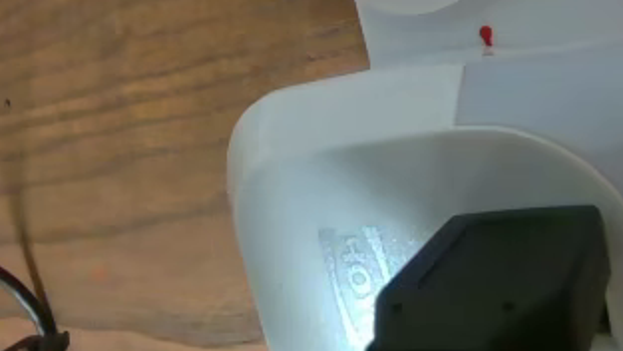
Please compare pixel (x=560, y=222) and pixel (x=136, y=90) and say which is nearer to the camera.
Pixel (x=560, y=222).
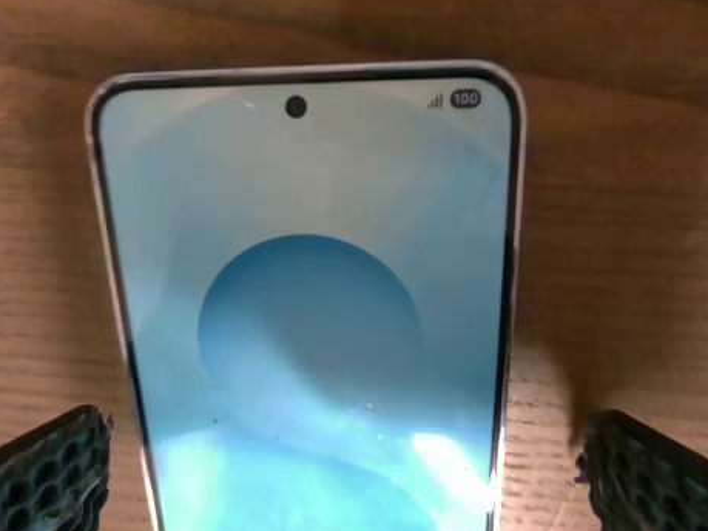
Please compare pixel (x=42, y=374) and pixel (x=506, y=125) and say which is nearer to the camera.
Pixel (x=506, y=125).
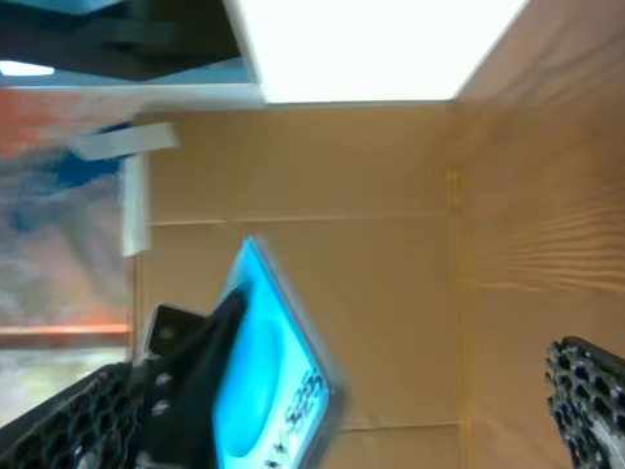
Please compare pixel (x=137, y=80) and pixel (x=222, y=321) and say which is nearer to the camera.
Pixel (x=222, y=321).
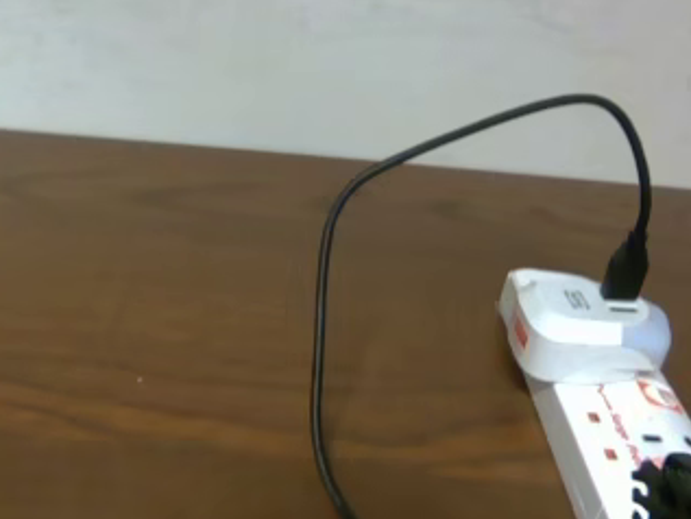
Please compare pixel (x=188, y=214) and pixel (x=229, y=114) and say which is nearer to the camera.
Pixel (x=188, y=214).
